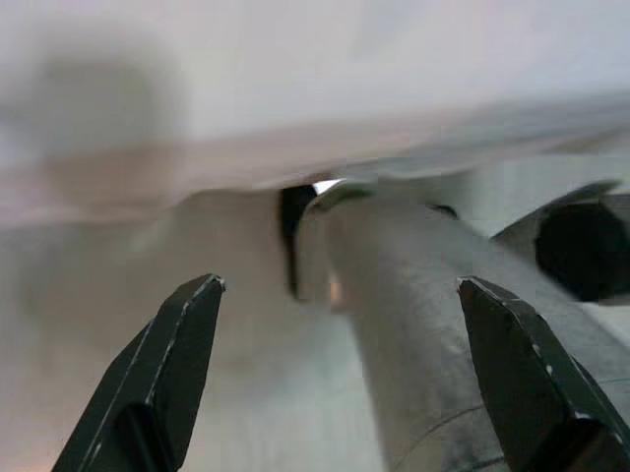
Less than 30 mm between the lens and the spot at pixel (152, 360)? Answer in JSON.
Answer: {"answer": false}
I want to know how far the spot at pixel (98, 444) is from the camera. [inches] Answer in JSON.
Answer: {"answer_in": 2.4}
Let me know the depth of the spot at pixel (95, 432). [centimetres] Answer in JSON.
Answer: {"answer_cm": 6.1}
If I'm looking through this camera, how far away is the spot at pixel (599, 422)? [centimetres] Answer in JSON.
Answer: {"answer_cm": 6.3}
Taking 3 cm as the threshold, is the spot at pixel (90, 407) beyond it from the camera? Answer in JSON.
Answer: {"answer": true}
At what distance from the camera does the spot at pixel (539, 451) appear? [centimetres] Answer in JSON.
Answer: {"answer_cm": 7.2}
